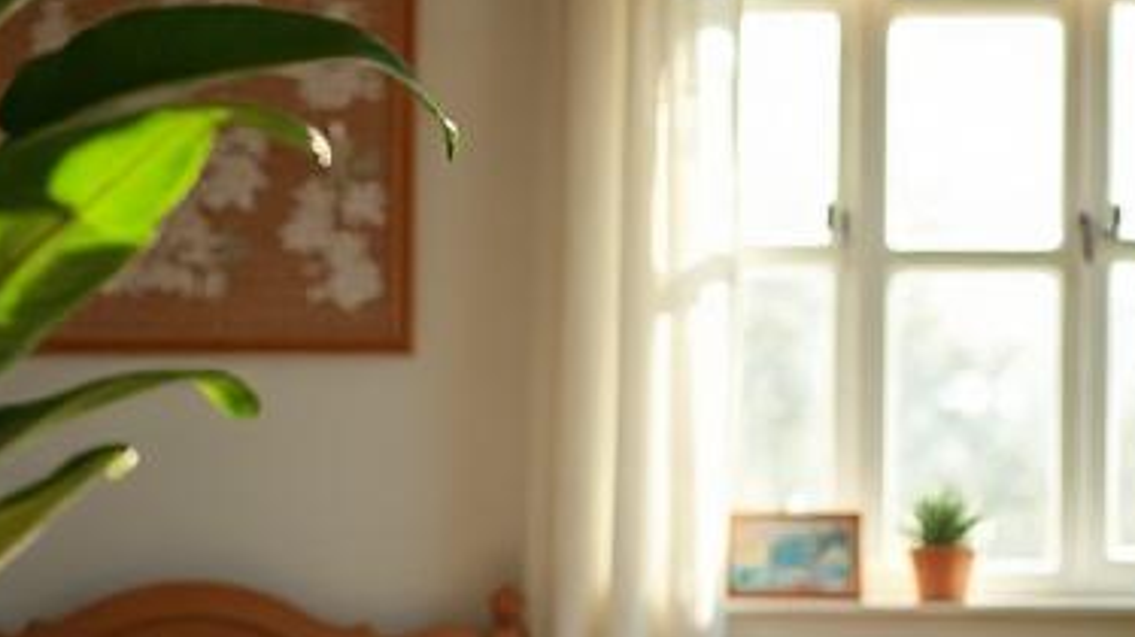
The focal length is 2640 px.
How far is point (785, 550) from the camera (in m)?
4.89
